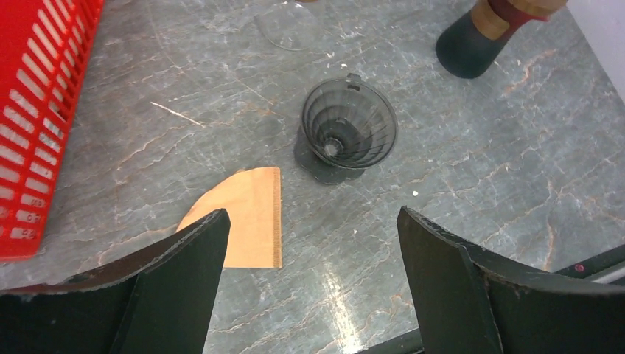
1. Say the depth of the brown filter at <247, 214>. Reply in plain English.
As far as I can tell, the brown filter at <247, 214> is 35.3 centimeters from the camera.
2. Compute the lateral displacement of the grey dripper at <350, 122> from the center of the fingertips. Reply in plain English.
Taken left-right from the claw, the grey dripper at <350, 122> is located 4.2 centimeters right.
3. what's the side-to-side gap from the fingers to the brown filter at <247, 214>
Reply in plain English.
Measured left/right from the fingertips, the brown filter at <247, 214> sits 7.6 centimeters left.
4. How far is the grey dripper at <350, 122> beyond where the jaws currently end, along the gripper axis? Reply in plain English.
The grey dripper at <350, 122> lies ahead of the gripper tips, along the gripper axis, by 21.2 centimeters.
